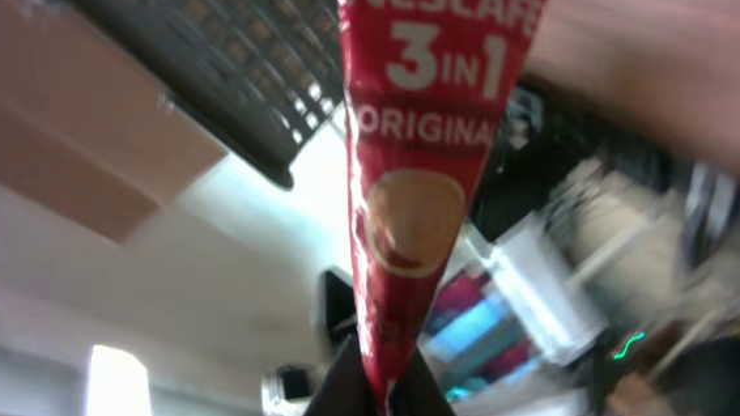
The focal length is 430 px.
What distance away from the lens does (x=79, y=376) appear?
2387 millimetres

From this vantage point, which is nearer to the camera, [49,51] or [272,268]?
[49,51]

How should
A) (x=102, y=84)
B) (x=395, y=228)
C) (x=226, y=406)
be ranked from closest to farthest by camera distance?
(x=395, y=228) < (x=102, y=84) < (x=226, y=406)

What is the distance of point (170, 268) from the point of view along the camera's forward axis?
8.519ft

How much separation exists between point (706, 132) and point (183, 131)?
0.854 meters

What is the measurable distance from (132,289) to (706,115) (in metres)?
2.813

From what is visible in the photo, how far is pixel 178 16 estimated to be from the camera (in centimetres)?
29.4

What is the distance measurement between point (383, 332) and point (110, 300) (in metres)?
2.869

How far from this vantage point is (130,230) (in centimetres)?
93.1

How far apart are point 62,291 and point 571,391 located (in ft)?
8.496

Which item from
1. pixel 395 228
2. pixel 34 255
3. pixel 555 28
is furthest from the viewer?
pixel 34 255

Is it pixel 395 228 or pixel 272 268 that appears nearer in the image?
pixel 395 228

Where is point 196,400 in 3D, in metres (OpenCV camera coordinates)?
(-1.255, 1.398, 3.115)

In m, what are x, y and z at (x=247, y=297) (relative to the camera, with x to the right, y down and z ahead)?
(-0.863, 0.633, 3.032)

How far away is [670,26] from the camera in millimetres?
254

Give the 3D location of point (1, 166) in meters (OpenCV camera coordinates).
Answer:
(-0.658, -0.074, 0.766)

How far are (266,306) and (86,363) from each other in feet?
3.669

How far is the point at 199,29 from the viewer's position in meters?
0.307

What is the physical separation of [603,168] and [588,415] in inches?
11.35

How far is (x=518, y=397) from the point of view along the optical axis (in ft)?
1.667

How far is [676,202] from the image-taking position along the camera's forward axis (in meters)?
0.333

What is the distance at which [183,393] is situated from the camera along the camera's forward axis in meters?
3.077

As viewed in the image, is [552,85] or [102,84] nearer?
[552,85]
